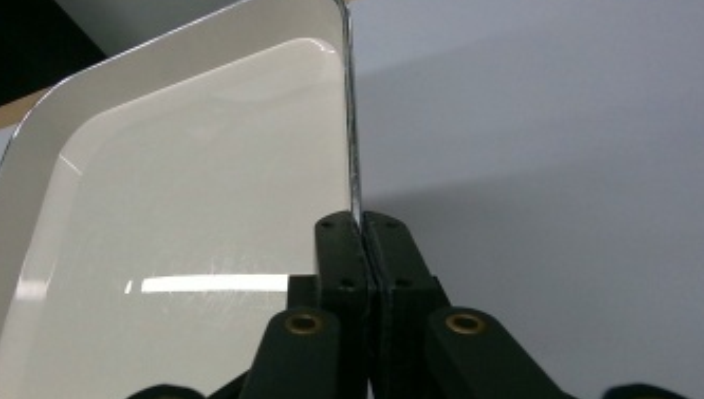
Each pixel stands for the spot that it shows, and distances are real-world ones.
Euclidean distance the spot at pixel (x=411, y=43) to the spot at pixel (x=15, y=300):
24.8 centimetres.
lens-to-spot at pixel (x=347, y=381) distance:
7.8 centimetres.
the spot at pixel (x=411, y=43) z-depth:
27.7 centimetres.
